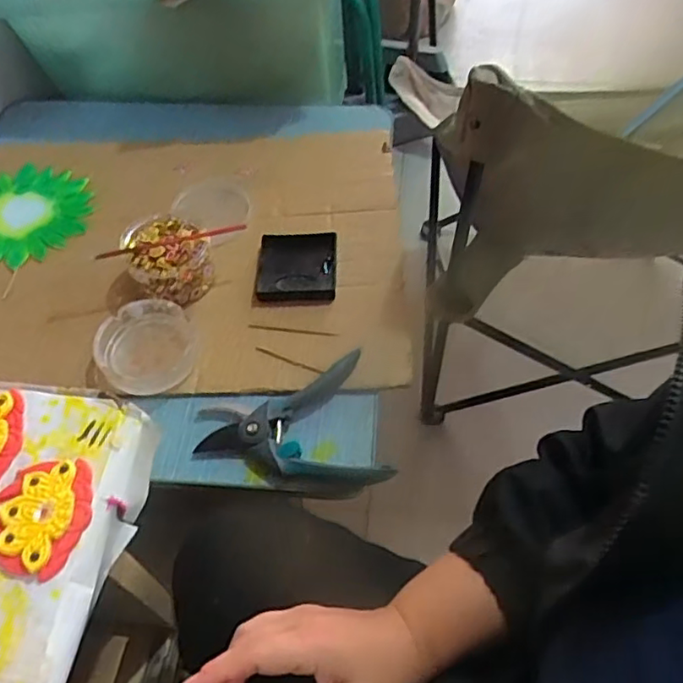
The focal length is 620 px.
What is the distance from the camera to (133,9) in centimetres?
78.9

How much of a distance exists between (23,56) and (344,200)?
53.6 centimetres

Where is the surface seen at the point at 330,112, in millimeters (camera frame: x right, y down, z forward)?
(-18, -354, 954)

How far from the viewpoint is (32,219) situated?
78.9 centimetres

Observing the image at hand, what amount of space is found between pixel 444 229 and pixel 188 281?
2.658ft

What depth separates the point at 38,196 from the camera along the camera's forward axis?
2.648 ft

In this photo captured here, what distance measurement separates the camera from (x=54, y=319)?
71.6 centimetres

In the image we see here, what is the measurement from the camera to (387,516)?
97.6cm

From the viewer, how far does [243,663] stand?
343mm

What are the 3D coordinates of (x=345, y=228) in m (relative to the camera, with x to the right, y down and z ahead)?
(0.005, -0.140, 0.766)

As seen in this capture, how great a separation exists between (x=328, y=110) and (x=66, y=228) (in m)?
0.427

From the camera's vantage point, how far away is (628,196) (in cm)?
70.0

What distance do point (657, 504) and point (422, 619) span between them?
8.06 inches

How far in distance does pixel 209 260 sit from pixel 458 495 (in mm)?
543

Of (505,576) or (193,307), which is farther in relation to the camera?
(193,307)

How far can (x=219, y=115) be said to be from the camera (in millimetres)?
965

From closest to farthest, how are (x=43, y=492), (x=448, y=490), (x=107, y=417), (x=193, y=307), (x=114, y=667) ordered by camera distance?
1. (x=43, y=492)
2. (x=107, y=417)
3. (x=114, y=667)
4. (x=193, y=307)
5. (x=448, y=490)

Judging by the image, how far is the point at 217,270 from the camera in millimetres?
738

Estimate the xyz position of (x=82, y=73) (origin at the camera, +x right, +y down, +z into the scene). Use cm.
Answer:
(-39.4, -40.8, 93.5)

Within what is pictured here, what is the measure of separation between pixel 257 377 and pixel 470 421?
47.8cm

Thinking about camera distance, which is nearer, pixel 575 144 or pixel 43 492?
pixel 43 492

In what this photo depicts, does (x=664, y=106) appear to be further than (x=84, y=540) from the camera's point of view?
Yes

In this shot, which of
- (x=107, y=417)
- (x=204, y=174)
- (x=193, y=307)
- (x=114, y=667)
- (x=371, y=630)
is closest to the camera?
(x=371, y=630)
